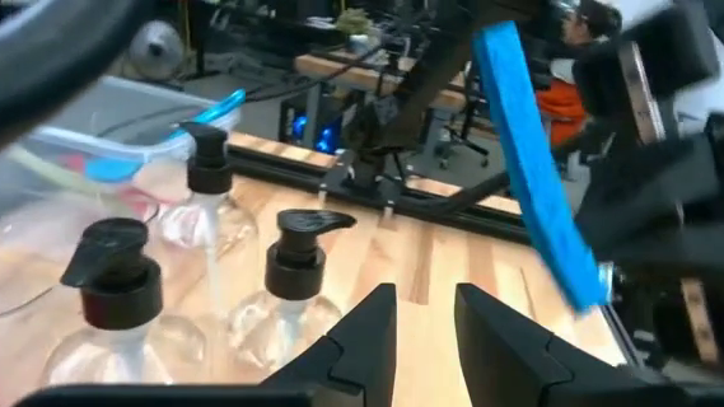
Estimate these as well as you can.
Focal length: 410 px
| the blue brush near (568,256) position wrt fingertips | 1.9 in right; 0.0 in up; 1.2 in forward |
